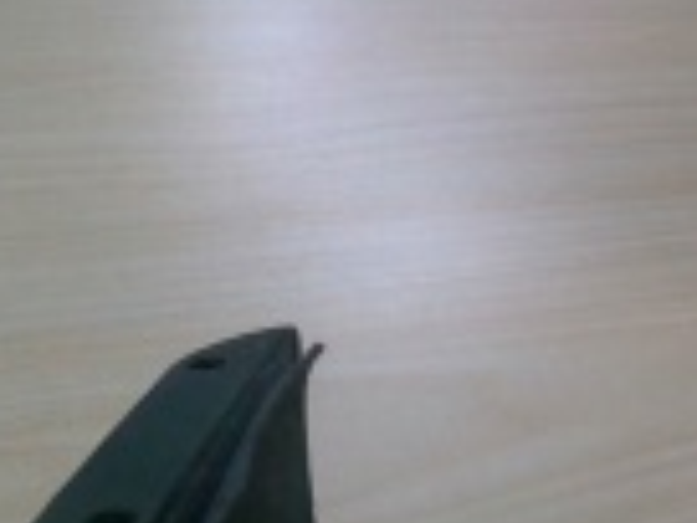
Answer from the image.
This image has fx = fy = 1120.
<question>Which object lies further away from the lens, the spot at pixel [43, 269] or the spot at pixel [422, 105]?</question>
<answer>spot at pixel [422, 105]</answer>
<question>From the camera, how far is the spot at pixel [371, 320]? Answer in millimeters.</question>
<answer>248</answer>
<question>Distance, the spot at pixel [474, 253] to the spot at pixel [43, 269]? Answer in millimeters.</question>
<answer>98</answer>
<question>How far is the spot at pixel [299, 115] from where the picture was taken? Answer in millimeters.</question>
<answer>328</answer>
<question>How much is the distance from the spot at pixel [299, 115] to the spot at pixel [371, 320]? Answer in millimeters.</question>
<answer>99</answer>
